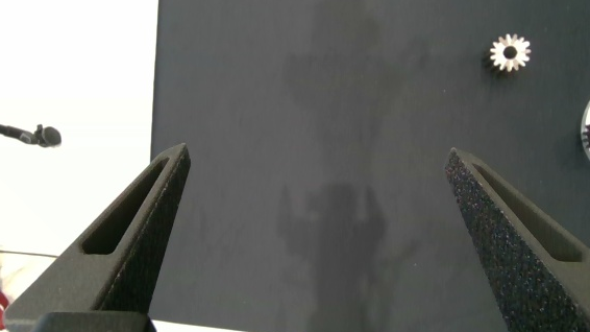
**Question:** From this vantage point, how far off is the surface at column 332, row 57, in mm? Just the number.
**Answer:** 433

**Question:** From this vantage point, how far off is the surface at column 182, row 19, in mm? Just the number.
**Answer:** 461

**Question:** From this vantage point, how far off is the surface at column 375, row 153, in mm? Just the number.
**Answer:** 423

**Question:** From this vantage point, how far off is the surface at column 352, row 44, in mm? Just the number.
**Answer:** 430

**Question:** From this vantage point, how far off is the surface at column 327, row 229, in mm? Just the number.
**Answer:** 429

